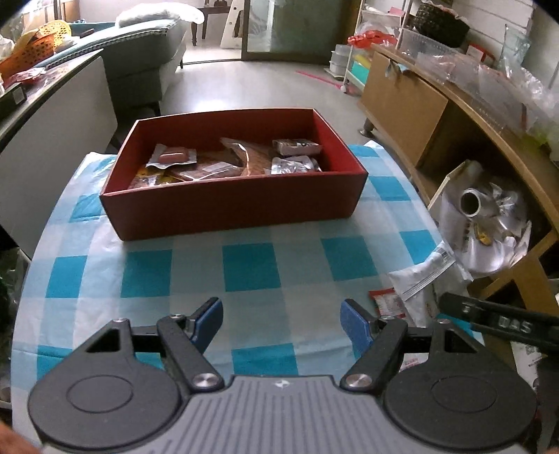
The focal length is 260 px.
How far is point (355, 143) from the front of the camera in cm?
91.0

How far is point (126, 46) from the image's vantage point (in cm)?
53.8

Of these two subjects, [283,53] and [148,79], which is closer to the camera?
[148,79]

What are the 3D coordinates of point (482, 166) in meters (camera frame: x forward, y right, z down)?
(0.545, 0.567, -0.216)

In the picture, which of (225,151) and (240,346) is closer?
(240,346)

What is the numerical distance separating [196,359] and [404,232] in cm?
31.0

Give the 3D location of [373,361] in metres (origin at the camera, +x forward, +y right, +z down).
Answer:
(0.069, 0.027, 0.035)

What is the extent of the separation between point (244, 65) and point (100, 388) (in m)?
1.82

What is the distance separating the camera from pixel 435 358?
63 mm

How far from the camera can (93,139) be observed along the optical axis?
523 millimetres

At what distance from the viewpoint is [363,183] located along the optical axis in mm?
275

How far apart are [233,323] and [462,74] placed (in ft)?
2.21

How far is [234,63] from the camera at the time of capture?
1.43 metres

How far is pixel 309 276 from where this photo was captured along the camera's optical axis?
0.860 ft

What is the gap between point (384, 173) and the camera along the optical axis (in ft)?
1.26

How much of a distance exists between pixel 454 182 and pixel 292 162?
43.1 centimetres

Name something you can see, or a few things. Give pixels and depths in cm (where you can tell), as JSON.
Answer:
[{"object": "small red-and-white packet", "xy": [388, 302], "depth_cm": 24.6}, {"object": "red box", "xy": [231, 206], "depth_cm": 25.7}, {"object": "grey sofa", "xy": [147, 52], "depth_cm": 59.1}, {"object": "white panel", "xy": [52, 147]}, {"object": "blue-and-white checked cloth", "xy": [252, 265], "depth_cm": 26.2}, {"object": "wooden cabinet", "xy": [454, 115], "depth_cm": 48.7}]

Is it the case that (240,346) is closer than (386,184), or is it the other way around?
(240,346)
